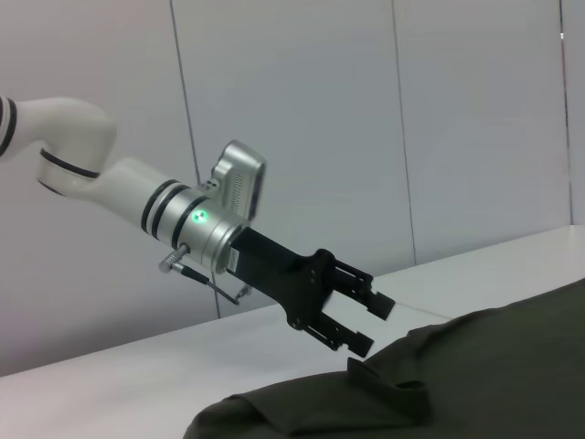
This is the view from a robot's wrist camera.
Question: How far does the spot at pixel (x=17, y=333) lie from the point of view of this shot? Use m.
Answer: Looks like 0.800 m.

Question: I'd like to know which is nearer the camera: the spot at pixel (x=361, y=248) or the spot at pixel (x=452, y=326).
Answer: That's the spot at pixel (x=452, y=326).

Question: How far away from the viewer does the spot at pixel (x=146, y=198) sit? Use m.
Answer: The camera is 0.557 m from the spot at pixel (x=146, y=198).

Question: How far is the spot at pixel (x=455, y=171) from where the picture was taken? Use m.
Answer: 1.107 m or so.

